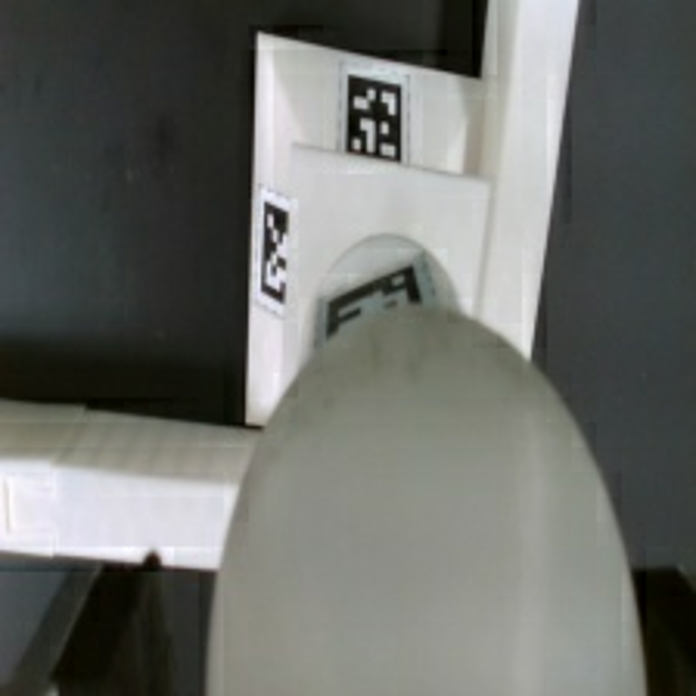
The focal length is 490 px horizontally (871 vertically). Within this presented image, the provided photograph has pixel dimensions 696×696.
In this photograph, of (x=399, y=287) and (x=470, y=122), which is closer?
(x=399, y=287)

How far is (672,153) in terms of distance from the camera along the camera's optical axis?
20.7cm

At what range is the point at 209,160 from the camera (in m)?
0.190

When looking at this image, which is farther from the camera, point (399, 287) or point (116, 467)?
point (116, 467)

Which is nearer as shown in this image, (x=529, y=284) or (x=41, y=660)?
(x=41, y=660)

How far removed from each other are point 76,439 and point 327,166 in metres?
0.120

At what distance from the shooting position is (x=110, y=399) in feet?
0.664

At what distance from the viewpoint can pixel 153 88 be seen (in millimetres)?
184

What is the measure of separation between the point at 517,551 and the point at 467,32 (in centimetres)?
15.1

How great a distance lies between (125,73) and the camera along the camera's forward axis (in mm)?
182

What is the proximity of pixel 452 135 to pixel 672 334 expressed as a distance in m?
0.122

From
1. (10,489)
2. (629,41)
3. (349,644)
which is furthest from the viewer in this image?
(629,41)

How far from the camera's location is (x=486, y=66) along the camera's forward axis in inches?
7.36

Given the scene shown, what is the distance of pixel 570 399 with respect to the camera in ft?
0.725

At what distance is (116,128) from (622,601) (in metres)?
0.184

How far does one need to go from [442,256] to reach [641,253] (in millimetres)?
124

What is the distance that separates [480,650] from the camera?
2.53 inches

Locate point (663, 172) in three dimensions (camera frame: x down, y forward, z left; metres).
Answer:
(-0.040, 0.207, -0.131)

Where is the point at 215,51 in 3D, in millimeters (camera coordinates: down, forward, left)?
(-61, 184, 51)

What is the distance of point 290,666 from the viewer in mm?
66

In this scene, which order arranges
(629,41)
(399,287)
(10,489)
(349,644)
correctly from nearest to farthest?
(349,644), (399,287), (10,489), (629,41)

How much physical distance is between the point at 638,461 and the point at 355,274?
0.179 meters

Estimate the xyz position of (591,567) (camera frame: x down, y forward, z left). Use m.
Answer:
(0.017, 0.068, -0.033)
